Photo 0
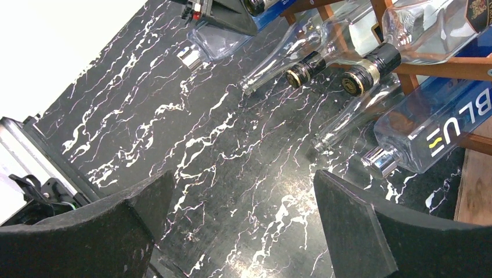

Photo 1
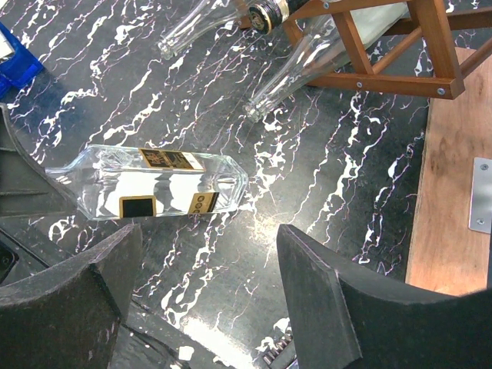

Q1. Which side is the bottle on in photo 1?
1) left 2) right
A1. 1

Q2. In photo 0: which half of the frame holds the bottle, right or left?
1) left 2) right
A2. 2

